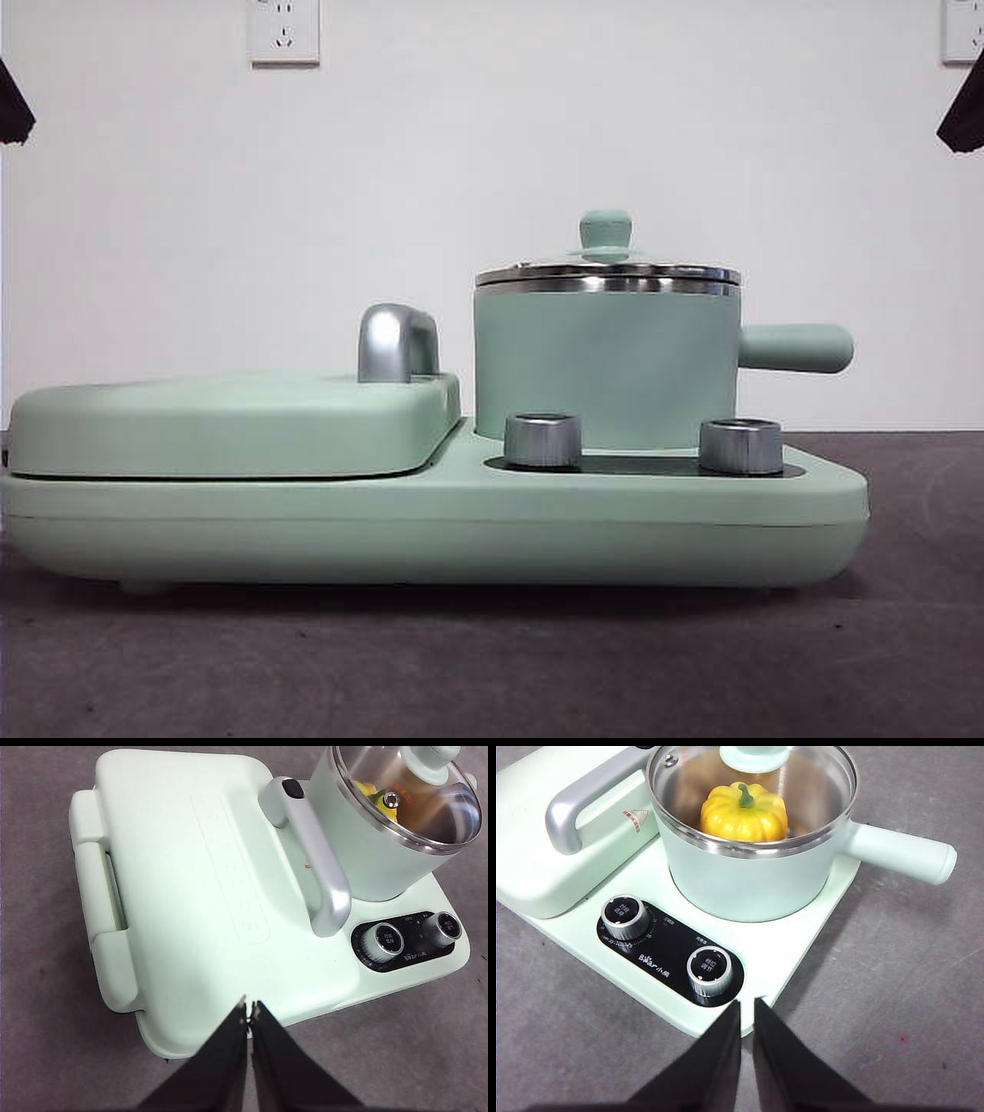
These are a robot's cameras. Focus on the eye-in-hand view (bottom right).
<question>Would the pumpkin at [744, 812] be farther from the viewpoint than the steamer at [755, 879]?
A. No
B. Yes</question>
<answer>B</answer>
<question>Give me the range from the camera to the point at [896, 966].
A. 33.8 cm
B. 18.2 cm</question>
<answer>A</answer>
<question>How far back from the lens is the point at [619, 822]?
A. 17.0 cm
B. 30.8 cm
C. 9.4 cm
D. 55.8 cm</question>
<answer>B</answer>
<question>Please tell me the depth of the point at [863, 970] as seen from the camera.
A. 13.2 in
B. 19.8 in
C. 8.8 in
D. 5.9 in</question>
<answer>A</answer>
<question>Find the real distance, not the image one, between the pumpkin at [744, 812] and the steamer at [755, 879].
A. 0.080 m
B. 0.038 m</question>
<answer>A</answer>
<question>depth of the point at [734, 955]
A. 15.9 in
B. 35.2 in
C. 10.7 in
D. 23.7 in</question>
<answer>C</answer>
